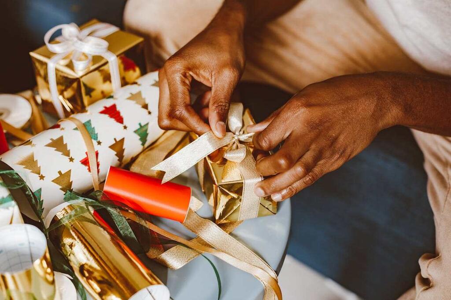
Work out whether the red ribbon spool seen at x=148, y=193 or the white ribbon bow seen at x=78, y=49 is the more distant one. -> white ribbon bow
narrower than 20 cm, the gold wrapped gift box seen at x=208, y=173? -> yes
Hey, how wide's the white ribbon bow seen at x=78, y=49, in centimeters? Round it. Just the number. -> 10
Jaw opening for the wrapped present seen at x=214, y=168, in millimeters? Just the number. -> 91
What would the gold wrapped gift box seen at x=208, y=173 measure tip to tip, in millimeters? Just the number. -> 142
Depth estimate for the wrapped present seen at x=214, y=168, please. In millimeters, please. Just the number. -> 528
